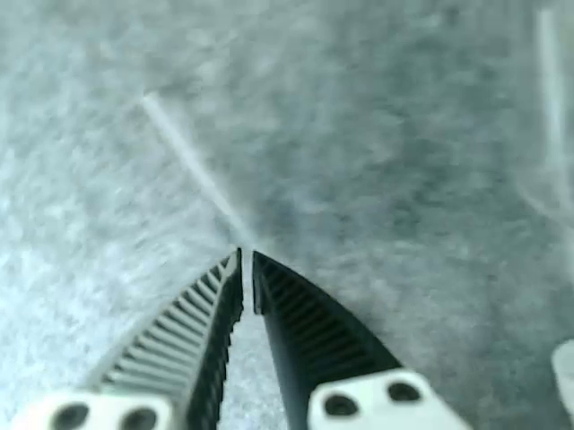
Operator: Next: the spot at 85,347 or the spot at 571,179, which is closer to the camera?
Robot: The spot at 571,179.
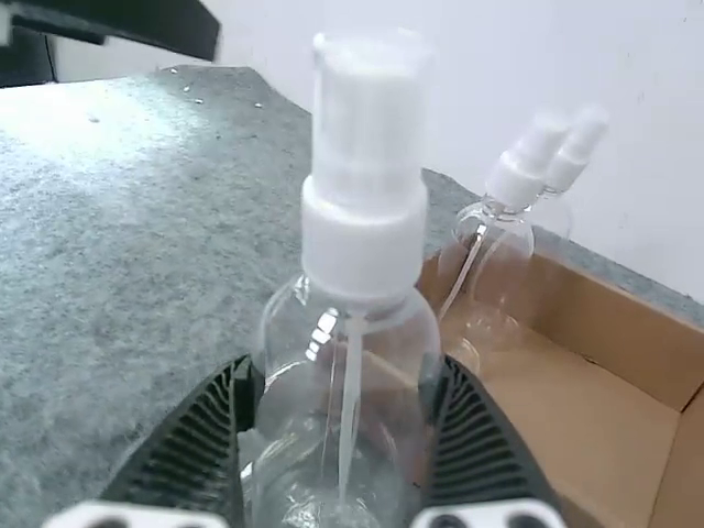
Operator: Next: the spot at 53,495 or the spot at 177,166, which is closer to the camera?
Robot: The spot at 53,495.
